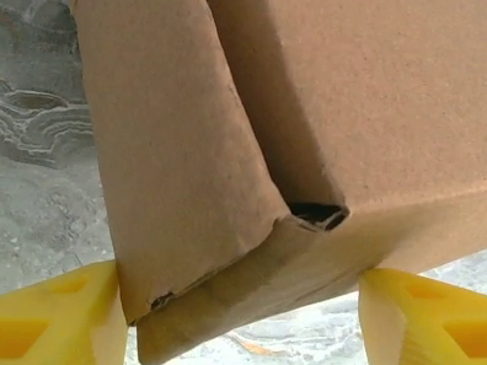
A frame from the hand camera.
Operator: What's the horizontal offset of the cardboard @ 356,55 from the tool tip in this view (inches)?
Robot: 0.7 in to the right
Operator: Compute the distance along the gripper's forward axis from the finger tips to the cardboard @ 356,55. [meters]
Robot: approx. 0.008 m
